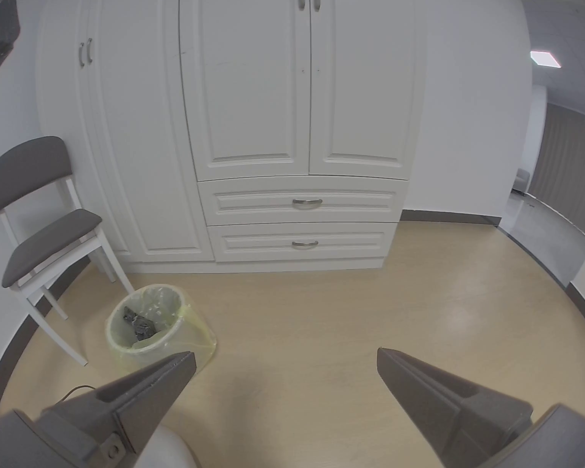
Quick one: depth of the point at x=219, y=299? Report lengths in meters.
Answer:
0.756 meters
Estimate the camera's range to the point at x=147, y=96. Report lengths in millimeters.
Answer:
491 millimeters
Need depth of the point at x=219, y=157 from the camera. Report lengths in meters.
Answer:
0.629 meters
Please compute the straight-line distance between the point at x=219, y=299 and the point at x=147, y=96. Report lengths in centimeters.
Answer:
80.2 centimeters
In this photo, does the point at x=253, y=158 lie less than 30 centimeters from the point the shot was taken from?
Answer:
nope
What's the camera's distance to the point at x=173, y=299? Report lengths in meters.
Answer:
0.472 meters
